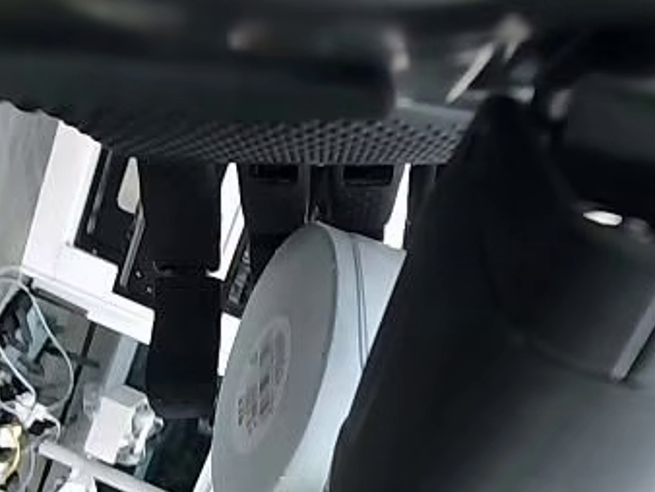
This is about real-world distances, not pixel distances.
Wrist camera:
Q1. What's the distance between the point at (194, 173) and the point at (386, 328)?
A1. Estimated: 7.5 cm.

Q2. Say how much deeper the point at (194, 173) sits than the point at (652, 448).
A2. It's 7.5 cm farther away.

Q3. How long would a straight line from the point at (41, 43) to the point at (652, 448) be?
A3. They're about 6.3 cm apart.

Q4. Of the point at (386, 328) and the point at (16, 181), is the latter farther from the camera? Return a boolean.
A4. True

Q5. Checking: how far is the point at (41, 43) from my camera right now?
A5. 5.1 cm or so.

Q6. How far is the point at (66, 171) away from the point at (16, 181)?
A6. Straight line: 15.0 cm.

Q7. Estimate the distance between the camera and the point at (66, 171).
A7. 154.6 cm from the camera.

